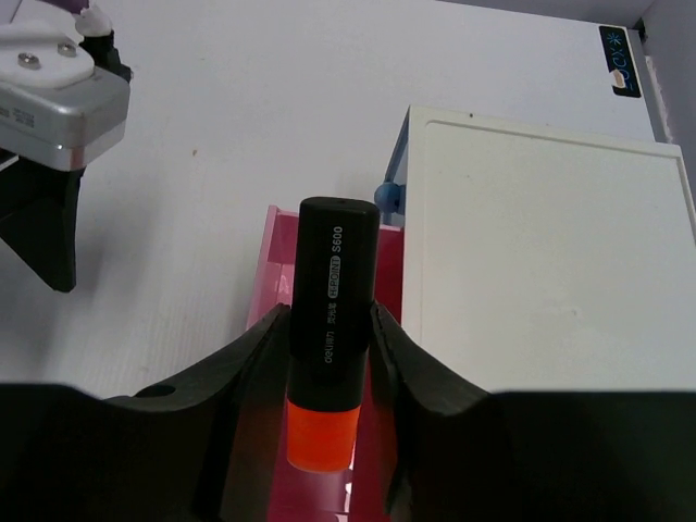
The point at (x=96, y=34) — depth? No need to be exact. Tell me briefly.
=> The point at (x=96, y=34) sits about 0.16 m away.
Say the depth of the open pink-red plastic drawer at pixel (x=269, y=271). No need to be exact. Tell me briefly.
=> The open pink-red plastic drawer at pixel (x=269, y=271) sits about 0.22 m away.
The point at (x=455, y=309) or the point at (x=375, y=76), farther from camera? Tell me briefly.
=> That would be the point at (x=375, y=76).
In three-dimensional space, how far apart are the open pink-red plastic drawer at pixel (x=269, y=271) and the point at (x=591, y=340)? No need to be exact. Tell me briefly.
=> Looks like 0.17 m.
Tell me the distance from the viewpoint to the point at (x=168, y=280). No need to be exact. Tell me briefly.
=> I'd say 0.36 m.
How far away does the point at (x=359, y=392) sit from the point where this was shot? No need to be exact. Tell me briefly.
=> Estimated at 0.14 m.
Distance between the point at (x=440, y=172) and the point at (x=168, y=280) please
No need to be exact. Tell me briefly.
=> I get 0.24 m.
